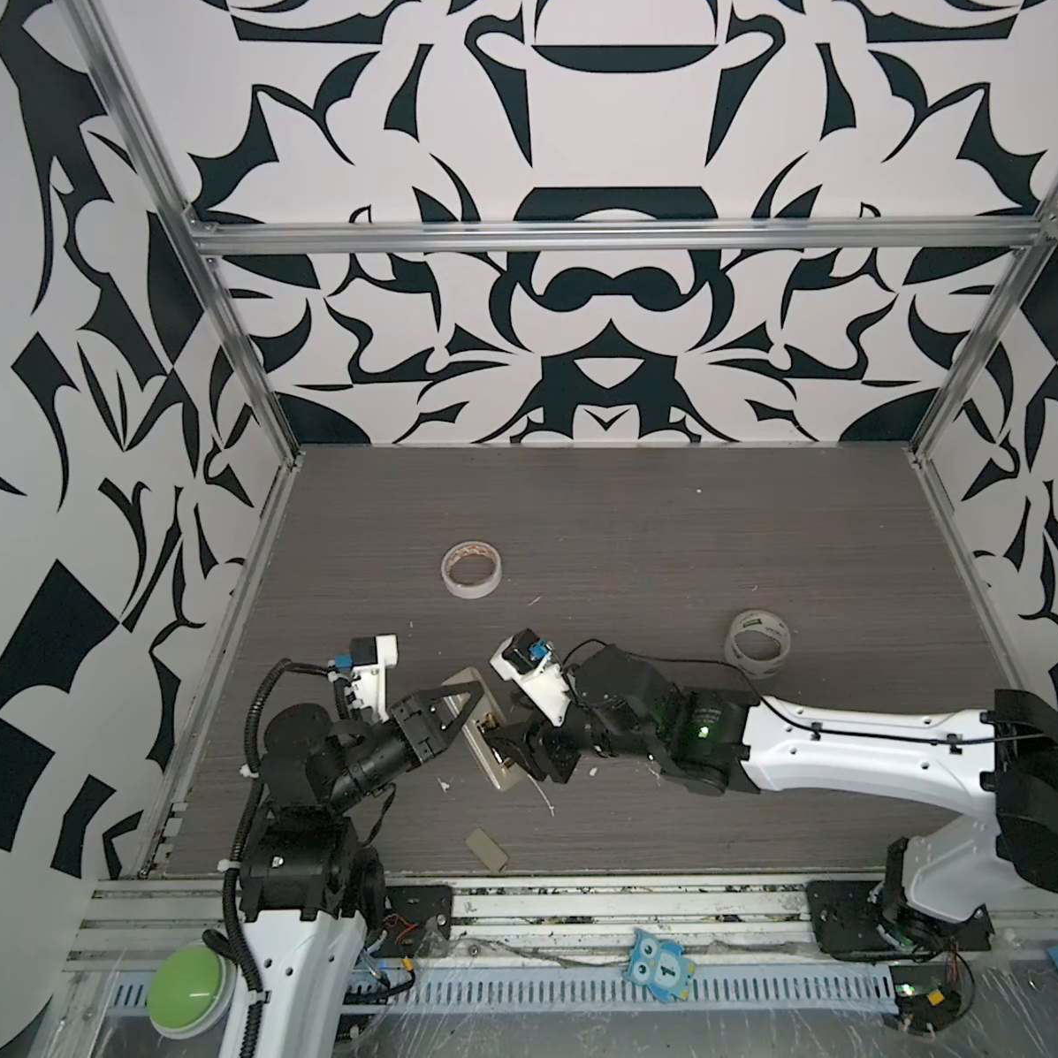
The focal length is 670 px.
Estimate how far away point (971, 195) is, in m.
0.922
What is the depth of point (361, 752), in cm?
64.6
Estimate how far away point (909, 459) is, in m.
1.244
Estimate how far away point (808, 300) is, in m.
1.050
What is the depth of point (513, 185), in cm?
90.1
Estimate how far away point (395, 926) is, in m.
0.734
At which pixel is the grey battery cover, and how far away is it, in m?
(477, 841), 0.811 m
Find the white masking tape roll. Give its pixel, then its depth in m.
(470, 569), 1.052 m
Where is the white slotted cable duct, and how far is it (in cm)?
(869, 988), 71.8 cm
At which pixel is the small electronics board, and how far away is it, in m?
(928, 998), 0.715 m
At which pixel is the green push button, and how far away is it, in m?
(186, 994), 0.703 m
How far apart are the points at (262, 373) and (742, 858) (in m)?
1.035
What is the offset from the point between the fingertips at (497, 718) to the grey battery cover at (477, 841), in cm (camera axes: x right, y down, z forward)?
-3.4, 17.4, 8.3
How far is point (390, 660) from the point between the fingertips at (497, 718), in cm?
13.1
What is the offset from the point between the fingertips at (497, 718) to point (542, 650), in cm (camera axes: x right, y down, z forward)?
5.4, -9.4, -9.9
